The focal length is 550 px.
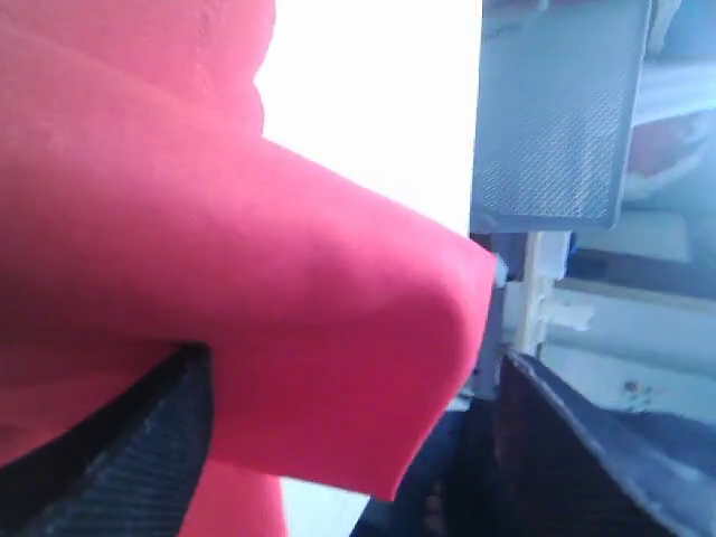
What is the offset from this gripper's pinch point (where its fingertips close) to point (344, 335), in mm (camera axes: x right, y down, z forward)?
(-4, -11, 5)

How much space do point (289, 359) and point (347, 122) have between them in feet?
0.724

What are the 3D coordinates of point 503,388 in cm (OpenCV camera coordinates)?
(3.1, 3.1, 11.6)

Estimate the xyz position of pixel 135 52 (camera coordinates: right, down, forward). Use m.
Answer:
(-0.066, -0.058, 0.168)

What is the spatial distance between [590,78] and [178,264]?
992mm

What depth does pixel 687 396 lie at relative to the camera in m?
3.551

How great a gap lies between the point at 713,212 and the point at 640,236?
40.3 cm

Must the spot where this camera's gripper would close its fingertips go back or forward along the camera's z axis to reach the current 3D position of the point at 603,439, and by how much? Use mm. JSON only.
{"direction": "back", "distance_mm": 36}

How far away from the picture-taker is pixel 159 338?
116mm

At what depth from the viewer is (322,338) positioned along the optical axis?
0.124 m

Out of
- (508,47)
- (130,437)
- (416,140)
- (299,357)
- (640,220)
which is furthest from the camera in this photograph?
(640,220)

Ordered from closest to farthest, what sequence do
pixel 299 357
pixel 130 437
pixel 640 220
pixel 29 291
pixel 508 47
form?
pixel 130 437, pixel 29 291, pixel 299 357, pixel 508 47, pixel 640 220

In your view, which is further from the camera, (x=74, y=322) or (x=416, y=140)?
(x=416, y=140)

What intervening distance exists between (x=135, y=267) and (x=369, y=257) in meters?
0.047

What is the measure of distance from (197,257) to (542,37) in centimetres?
98.8

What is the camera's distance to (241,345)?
4.82 inches

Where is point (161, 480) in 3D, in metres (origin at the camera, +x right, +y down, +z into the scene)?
(-0.032, 0.039, 0.091)

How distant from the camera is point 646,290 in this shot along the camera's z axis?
11.446 ft

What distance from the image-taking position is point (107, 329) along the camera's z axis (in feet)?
0.367

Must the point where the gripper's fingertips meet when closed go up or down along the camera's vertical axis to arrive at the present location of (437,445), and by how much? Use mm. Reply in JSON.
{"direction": "down", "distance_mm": 268}

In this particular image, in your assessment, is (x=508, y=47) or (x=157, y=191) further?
(x=508, y=47)

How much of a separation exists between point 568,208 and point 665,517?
99.2 cm

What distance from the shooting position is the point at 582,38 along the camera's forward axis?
3.080ft

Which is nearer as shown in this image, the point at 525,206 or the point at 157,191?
the point at 157,191

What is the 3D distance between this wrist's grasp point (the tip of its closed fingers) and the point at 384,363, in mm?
11

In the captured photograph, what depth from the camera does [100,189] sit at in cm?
10.3

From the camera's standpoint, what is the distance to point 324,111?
29.7 cm
